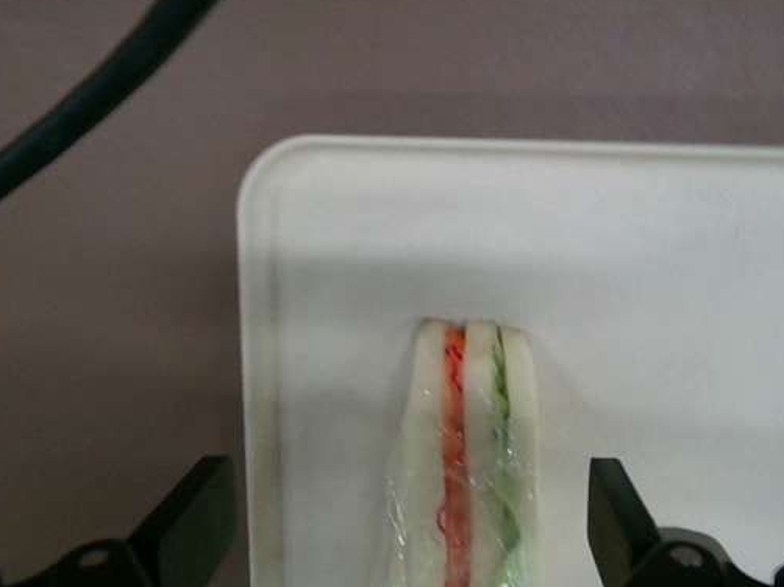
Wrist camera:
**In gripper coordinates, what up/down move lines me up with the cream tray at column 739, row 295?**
up: 2.8 centimeters

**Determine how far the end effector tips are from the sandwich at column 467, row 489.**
6.8 centimeters

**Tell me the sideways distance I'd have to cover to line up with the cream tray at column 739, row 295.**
right: 12.8 centimeters

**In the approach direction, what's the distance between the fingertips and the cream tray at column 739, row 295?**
9.1 centimeters

